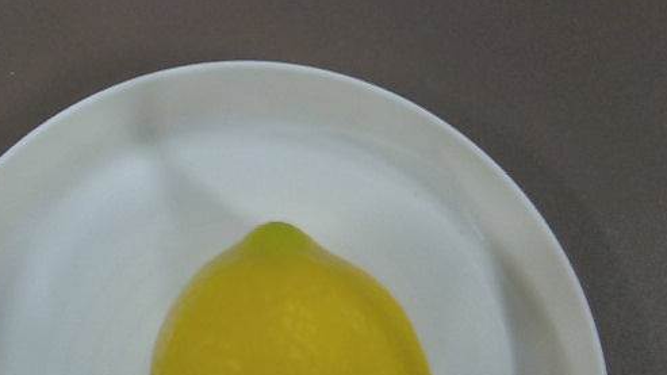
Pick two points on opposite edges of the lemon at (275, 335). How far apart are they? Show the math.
True size ~ 6.2 cm
Edge pixels: (158, 335), (416, 335)
Apparent size = 416 - 158 = 258 px
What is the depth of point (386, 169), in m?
0.17
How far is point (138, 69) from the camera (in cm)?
19.5
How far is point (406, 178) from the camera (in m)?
0.17
